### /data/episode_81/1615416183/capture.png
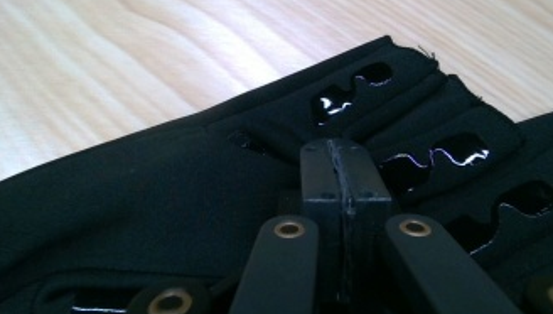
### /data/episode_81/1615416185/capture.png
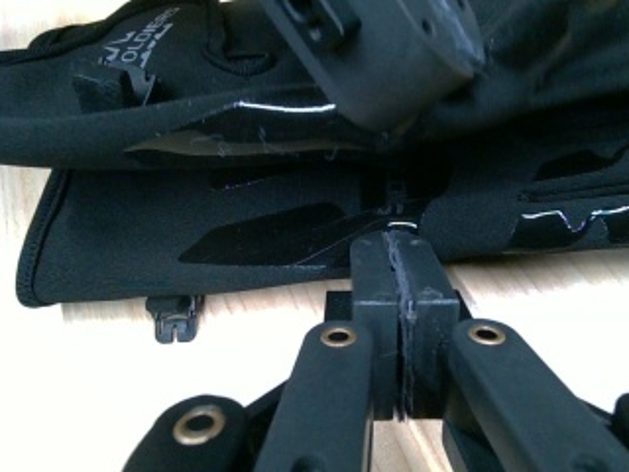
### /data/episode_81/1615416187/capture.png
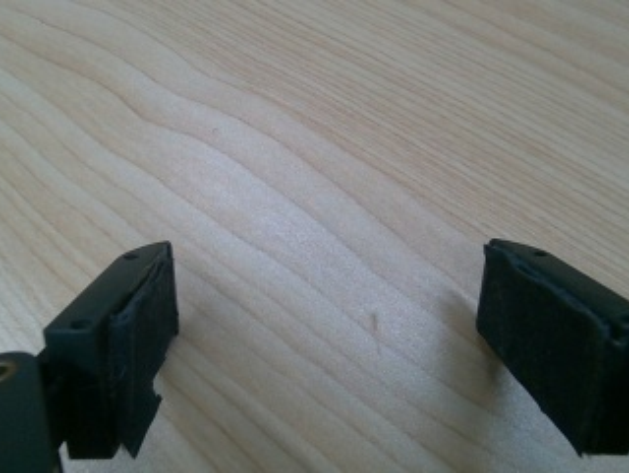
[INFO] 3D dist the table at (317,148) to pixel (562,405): 0.091 m.
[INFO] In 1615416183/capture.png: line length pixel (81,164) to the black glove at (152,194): 0.022 m.
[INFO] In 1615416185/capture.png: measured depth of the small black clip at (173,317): 0.131 m.
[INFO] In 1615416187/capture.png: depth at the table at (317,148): 0.132 m.
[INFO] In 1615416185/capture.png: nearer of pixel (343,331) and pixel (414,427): Pixel (343,331).
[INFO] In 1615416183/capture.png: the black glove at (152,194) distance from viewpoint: 0.098 m.
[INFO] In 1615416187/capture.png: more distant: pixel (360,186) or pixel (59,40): Pixel (59,40).
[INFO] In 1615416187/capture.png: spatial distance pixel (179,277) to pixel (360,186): 0.057 m.
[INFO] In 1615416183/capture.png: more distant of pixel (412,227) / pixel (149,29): Pixel (149,29).
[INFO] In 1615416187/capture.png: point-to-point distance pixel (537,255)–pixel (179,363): 0.079 m.
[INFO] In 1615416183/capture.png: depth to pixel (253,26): 0.144 m.
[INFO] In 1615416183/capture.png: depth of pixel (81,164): 0.102 m.
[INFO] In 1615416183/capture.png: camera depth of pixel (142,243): 0.095 m.
